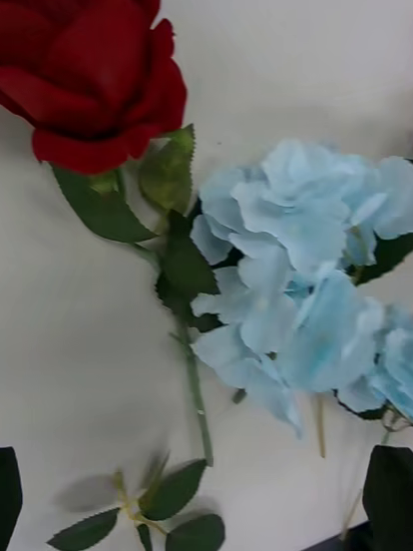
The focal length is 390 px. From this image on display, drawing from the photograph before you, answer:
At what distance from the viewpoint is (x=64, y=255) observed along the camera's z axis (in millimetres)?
205

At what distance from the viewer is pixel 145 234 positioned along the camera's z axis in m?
0.207

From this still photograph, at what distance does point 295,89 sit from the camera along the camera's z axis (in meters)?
0.244

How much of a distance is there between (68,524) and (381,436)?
31.9 centimetres

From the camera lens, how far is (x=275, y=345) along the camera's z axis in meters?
0.193

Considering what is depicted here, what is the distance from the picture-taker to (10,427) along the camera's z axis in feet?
0.713

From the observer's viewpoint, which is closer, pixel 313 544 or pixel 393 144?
pixel 393 144

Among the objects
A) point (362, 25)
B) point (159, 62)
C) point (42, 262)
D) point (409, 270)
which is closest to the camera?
point (159, 62)

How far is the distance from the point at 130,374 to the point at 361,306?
142 mm

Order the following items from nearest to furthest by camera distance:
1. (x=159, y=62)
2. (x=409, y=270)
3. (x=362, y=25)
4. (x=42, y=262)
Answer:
(x=159, y=62) → (x=42, y=262) → (x=362, y=25) → (x=409, y=270)

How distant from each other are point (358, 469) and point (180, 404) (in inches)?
10.00

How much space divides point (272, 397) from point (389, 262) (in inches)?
4.85

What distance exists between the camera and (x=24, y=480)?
9.09 inches

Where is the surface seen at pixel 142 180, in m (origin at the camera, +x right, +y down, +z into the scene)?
(-0.035, -0.052, 0.209)

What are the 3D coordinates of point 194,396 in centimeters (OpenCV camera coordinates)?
(-0.9, 8.5, 27.5)

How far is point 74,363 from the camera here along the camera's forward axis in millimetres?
225

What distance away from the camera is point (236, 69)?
0.727 ft

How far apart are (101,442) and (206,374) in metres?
0.081

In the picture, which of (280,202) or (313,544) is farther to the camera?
(313,544)

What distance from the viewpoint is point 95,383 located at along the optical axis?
0.773 ft

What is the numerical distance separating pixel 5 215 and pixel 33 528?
0.646 feet

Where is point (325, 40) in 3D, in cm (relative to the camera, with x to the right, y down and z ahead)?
(7.6, -14.9, 24.4)
